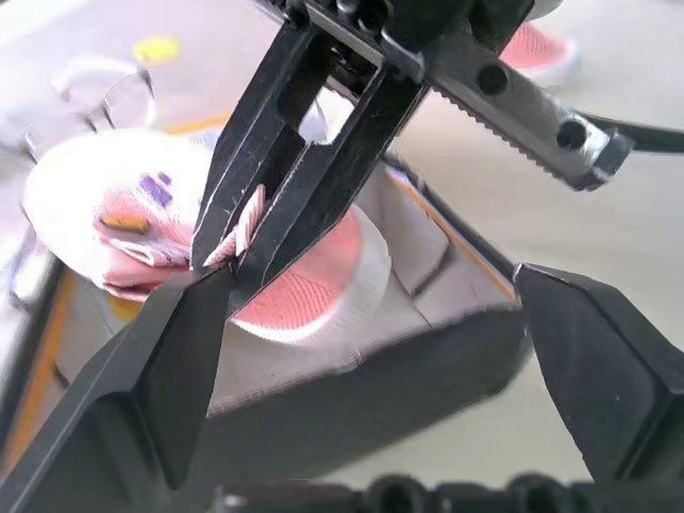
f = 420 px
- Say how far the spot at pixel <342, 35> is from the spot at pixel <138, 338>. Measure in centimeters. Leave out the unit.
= 7.6
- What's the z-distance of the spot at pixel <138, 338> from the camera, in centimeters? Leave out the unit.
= 6.7
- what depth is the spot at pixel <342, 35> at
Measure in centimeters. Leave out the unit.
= 9.5
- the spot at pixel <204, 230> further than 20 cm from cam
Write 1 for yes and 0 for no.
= 0
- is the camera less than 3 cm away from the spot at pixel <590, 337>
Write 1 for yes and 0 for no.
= 0
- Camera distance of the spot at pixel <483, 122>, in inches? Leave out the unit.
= 3.6
